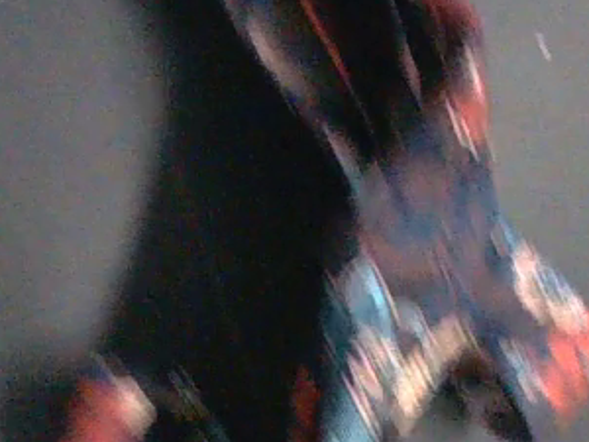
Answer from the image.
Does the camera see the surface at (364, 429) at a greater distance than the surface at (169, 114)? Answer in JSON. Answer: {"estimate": false}
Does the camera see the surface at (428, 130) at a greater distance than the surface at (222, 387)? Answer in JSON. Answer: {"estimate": false}
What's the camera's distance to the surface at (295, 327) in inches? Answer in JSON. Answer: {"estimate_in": 7.3}
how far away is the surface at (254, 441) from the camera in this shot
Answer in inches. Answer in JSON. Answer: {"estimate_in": 7.0}
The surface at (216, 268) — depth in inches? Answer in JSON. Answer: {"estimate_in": 7.0}
